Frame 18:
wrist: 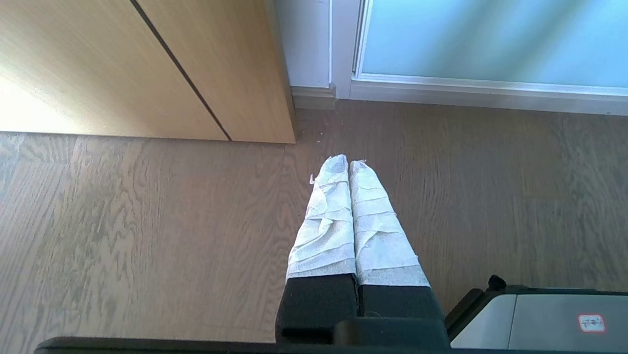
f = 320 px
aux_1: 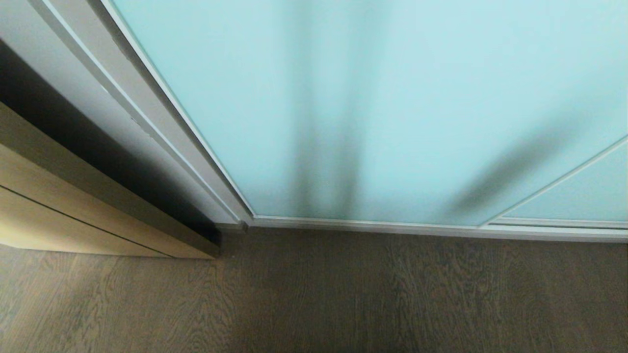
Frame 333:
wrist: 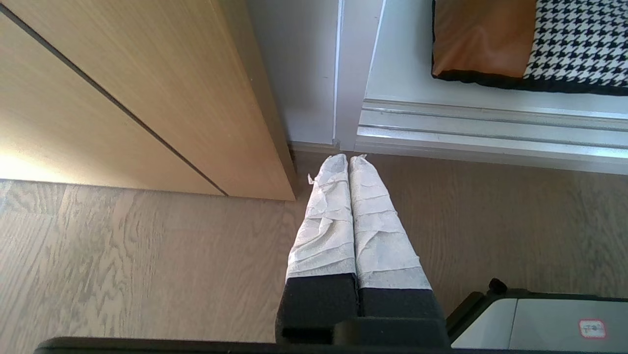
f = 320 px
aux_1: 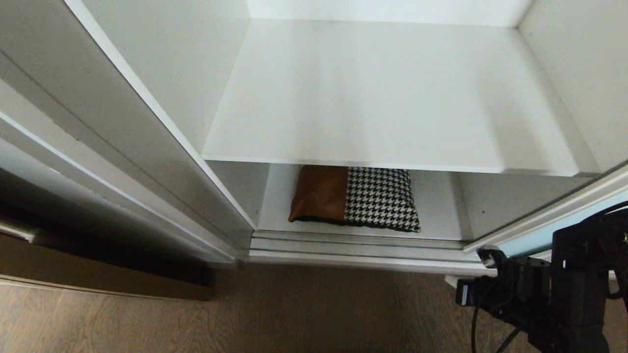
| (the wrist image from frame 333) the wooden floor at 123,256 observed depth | 67.8 cm |
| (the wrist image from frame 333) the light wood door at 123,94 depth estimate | 31.3 cm |
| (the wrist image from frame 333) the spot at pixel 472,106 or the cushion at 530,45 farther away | the spot at pixel 472,106 |
